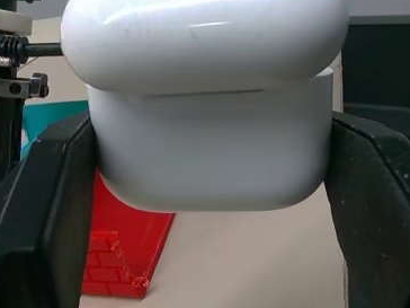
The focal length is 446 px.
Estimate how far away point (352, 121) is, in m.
0.084
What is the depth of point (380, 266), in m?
0.069
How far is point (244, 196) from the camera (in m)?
0.089
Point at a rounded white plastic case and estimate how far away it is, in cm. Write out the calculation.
Pixel: (208, 109)
Edges: (88, 103), (331, 81)
Span in pixels = √((331 - 88)² + (103 - 81)²) = 244 px
Physical span ≈ 4.7 cm
Depth = focal length · physical span / span in pixels = 446 · 4.7 / 244 = 8.6 cm
